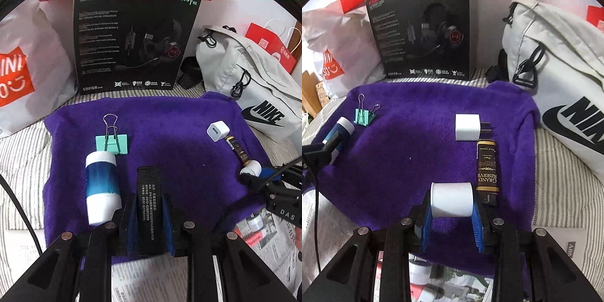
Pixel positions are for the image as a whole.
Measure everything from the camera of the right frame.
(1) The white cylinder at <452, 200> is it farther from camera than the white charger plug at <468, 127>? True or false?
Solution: False.
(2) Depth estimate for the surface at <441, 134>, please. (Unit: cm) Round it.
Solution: 19
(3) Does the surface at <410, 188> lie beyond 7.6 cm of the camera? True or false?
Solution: True.
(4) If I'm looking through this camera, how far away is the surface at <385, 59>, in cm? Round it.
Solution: 26
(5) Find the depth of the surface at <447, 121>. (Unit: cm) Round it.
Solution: 20
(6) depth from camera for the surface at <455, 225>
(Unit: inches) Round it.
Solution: 5
